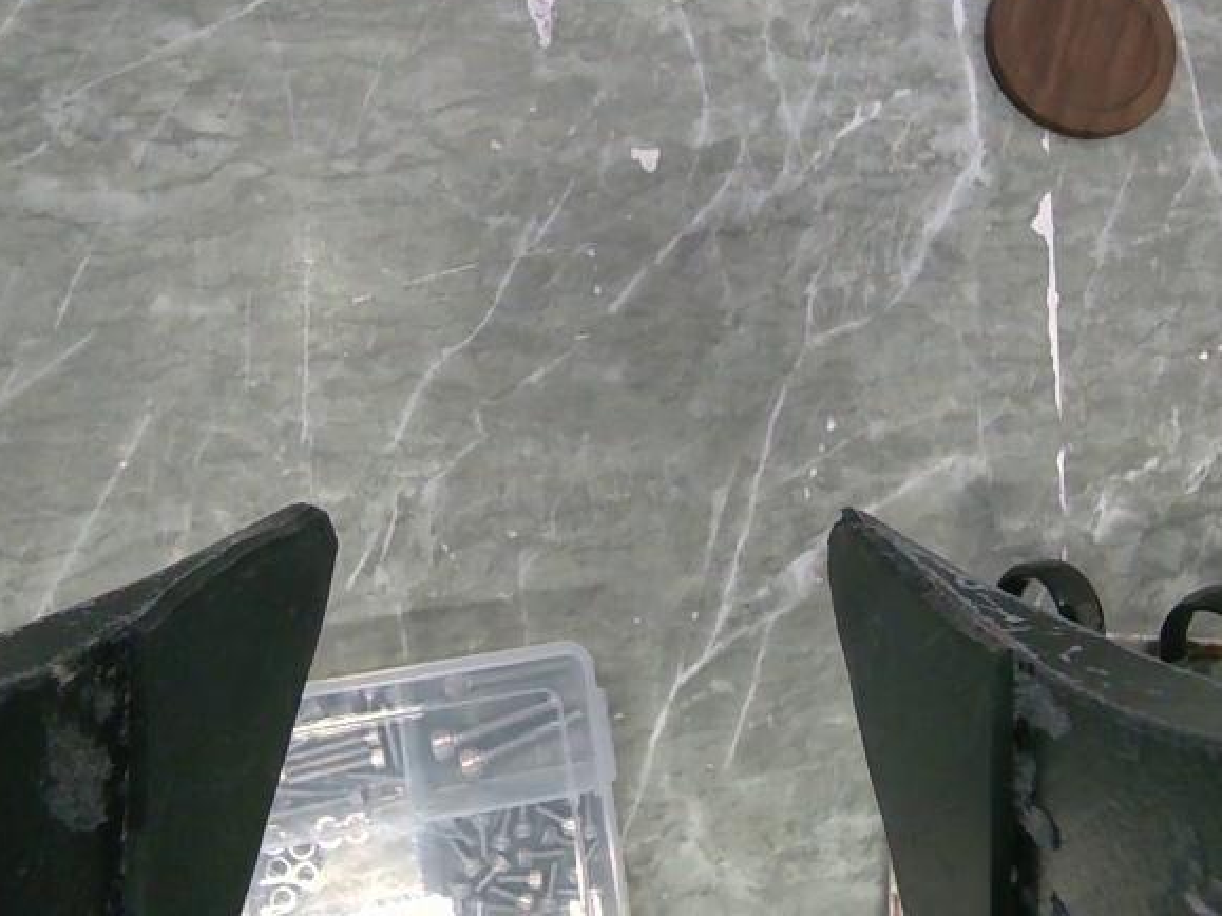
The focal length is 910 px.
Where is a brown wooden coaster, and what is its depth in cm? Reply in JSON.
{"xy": [1083, 49], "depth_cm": 40.8}
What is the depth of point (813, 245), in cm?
38.8
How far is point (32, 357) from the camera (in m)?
0.352
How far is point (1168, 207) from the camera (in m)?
0.406
